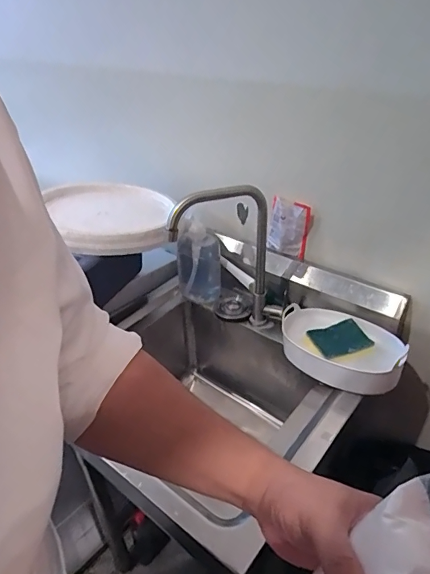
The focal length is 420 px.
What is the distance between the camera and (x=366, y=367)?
66.0 centimetres

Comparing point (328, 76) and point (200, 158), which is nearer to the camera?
point (328, 76)

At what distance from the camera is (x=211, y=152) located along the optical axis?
867 millimetres

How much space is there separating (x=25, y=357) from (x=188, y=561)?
1.198 m

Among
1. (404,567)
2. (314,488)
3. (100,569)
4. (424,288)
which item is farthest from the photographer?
(100,569)

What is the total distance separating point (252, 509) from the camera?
35.7 cm

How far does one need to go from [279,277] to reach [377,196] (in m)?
0.297

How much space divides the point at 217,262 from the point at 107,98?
505mm

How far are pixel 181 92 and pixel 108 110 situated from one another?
26.6 cm

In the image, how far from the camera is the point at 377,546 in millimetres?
270

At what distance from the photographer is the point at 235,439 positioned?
374 millimetres

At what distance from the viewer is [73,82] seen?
107.8 centimetres

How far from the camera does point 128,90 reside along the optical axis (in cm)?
99.5

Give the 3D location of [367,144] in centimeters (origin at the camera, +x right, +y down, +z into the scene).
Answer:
(19.3, -18.0, 53.6)

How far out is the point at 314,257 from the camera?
85.3 centimetres

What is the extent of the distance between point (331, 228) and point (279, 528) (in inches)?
21.14

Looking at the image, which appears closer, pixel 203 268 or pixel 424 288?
pixel 424 288

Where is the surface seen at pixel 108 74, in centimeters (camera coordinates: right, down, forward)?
(-25.6, -51.1, 101.8)

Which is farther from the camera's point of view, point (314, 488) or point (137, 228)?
point (137, 228)

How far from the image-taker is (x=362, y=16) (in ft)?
1.062

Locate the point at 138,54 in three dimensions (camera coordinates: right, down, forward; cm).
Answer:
(-17.1, -51.8, 94.5)

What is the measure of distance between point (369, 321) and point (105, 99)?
81.3 cm

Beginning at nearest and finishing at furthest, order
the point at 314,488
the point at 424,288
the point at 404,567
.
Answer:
1. the point at 404,567
2. the point at 314,488
3. the point at 424,288
